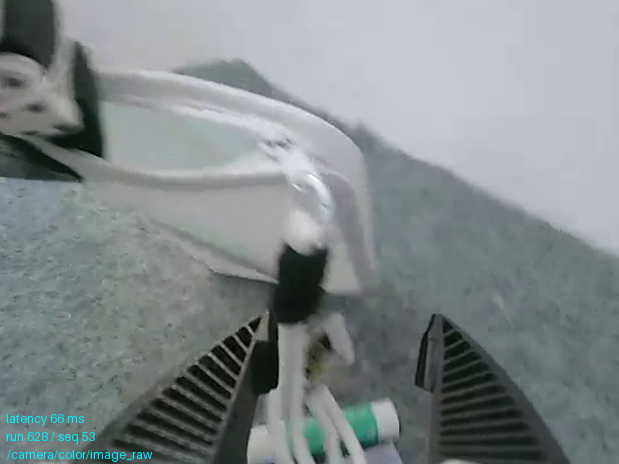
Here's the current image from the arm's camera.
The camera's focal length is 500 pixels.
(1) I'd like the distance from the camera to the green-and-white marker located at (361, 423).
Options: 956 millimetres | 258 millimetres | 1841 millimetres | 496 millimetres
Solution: 258 millimetres
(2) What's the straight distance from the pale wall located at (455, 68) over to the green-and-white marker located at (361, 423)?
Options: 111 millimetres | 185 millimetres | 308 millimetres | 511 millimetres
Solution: 308 millimetres
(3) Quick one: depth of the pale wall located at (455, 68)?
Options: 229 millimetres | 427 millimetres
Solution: 427 millimetres
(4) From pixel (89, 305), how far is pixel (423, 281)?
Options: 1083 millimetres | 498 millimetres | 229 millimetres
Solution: 229 millimetres
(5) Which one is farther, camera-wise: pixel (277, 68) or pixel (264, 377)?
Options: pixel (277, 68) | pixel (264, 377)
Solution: pixel (277, 68)
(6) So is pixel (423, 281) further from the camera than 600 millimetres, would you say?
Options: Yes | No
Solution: No
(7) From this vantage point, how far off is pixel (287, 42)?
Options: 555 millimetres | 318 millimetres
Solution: 555 millimetres
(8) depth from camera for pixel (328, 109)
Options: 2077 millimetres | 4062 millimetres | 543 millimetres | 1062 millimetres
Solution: 543 millimetres
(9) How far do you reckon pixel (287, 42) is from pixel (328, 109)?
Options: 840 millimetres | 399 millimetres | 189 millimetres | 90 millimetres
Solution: 90 millimetres
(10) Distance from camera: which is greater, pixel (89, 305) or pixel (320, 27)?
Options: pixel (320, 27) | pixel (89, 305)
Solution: pixel (320, 27)
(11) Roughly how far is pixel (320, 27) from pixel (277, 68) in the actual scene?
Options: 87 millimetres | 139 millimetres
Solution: 87 millimetres
